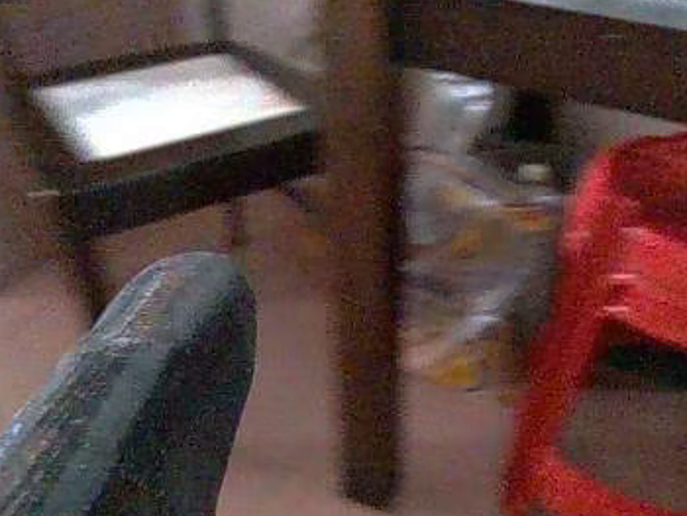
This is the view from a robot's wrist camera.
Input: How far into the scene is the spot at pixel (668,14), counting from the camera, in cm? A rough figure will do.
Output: 49
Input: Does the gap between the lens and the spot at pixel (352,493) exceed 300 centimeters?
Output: No.
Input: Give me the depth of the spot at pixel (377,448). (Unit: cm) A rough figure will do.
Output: 98
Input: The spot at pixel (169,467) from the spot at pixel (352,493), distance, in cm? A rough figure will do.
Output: 103
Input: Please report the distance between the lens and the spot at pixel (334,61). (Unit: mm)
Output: 683
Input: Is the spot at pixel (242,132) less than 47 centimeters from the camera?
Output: No.
